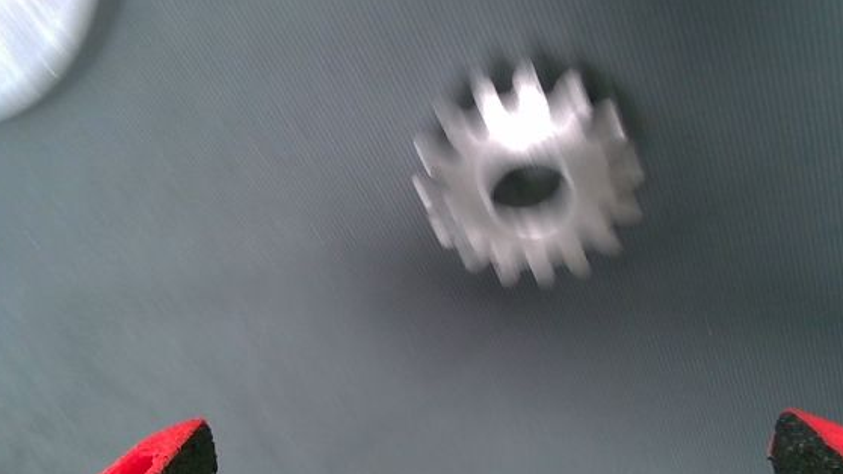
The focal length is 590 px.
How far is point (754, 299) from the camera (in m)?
0.146
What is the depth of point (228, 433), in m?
0.206
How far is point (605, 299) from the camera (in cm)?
15.2
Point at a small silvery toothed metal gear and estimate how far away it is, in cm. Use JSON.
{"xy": [529, 184], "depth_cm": 11.7}
